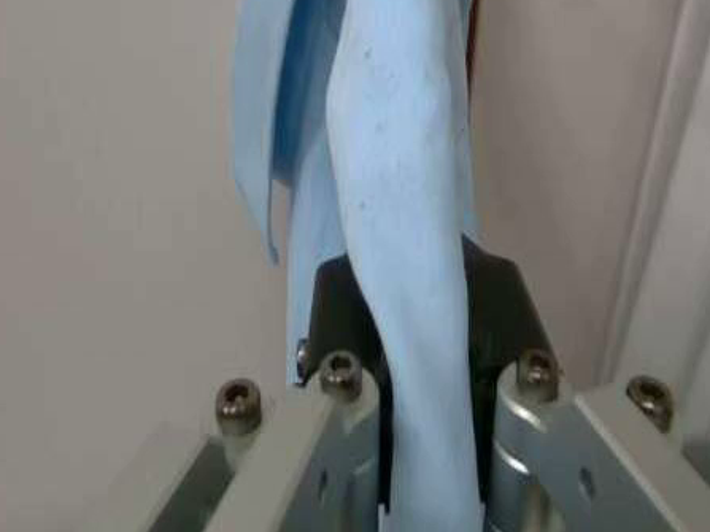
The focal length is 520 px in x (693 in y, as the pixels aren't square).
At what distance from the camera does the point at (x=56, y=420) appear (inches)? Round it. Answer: around 24 inches
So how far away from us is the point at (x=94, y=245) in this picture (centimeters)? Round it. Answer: around 56 centimeters
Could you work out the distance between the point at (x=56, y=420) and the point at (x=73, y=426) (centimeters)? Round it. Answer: around 2 centimeters
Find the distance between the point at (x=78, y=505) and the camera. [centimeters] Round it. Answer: around 67 centimeters
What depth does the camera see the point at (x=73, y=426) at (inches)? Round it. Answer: around 25 inches
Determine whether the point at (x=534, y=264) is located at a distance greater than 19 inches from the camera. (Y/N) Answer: Y
